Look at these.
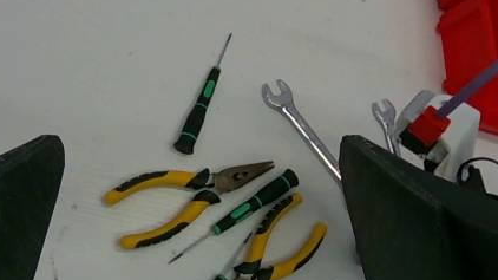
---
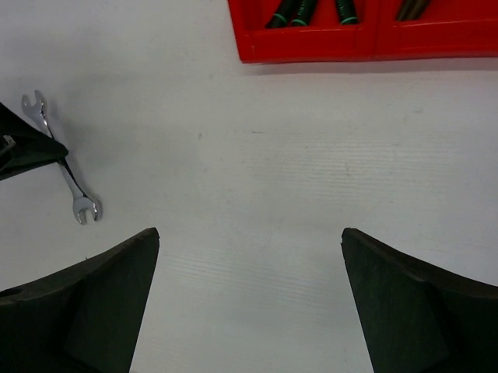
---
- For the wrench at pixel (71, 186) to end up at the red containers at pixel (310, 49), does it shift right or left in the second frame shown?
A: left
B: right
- B
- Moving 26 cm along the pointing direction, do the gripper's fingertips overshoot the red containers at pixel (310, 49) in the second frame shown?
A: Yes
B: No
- A
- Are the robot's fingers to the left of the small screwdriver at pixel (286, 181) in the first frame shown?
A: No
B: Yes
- B
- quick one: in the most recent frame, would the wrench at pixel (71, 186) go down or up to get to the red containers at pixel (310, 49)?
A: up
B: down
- A
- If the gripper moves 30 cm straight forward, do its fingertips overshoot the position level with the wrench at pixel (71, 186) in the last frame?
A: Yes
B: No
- A
